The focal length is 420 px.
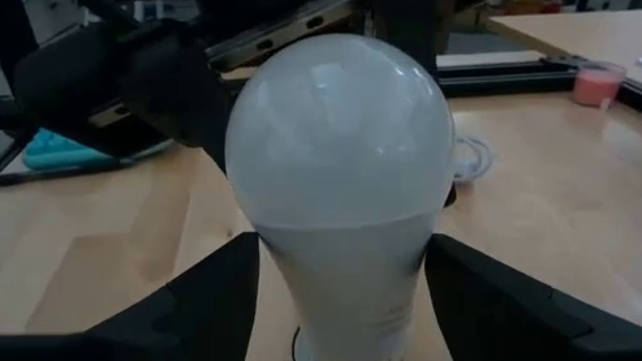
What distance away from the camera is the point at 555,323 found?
6.3cm

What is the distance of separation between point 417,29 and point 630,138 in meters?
0.426

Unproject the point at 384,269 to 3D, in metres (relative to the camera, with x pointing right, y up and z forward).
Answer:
(0.014, -0.020, 0.098)

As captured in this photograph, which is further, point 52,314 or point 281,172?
point 52,314

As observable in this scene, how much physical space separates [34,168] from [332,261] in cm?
41.9

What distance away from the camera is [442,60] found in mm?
642

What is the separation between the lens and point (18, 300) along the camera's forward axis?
0.896ft

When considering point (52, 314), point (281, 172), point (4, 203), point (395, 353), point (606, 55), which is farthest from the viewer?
point (606, 55)

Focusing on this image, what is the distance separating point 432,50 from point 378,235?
0.278 feet

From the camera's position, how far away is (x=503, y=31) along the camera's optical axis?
2.891 ft

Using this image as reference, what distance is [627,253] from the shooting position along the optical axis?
12.13 inches

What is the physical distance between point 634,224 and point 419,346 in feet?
0.700

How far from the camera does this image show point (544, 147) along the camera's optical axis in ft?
1.440

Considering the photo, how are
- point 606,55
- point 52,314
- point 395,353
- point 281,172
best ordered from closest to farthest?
point 281,172
point 395,353
point 52,314
point 606,55

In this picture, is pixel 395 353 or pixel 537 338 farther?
pixel 395 353

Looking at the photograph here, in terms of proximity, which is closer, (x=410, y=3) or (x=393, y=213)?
(x=393, y=213)

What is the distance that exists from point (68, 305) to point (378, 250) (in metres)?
0.261

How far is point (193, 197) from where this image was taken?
37.3cm

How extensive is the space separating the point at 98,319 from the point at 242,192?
223 mm

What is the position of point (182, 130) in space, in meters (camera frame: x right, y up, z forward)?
(-0.047, 0.017, 0.142)

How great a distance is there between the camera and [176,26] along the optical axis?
0.468 ft

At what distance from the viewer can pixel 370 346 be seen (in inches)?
4.67

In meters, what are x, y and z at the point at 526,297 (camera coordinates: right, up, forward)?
(0.034, -0.019, 0.071)
